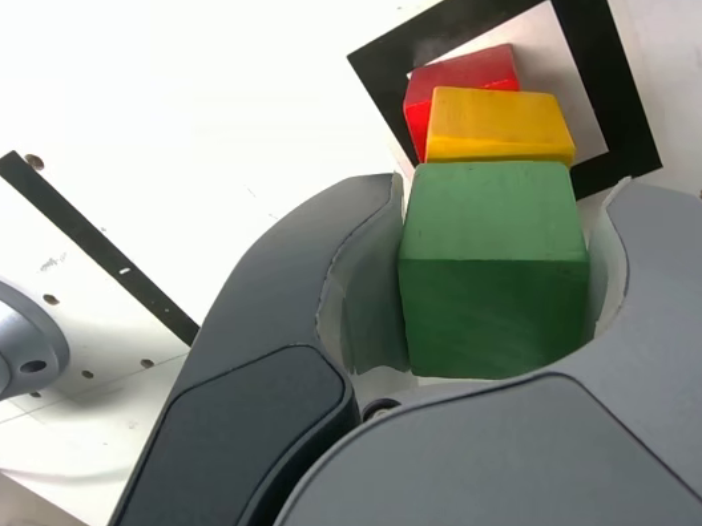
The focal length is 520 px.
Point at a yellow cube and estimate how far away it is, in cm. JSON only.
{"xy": [475, 124], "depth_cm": 14.8}
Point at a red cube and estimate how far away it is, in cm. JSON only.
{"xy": [487, 68], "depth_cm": 18.6}
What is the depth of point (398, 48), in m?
0.207
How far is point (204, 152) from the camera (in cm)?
24.3
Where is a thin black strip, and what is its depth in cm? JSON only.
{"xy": [11, 166], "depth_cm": 25.9}
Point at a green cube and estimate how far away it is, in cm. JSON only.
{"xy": [499, 294], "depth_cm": 10.5}
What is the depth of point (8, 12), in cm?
21.4
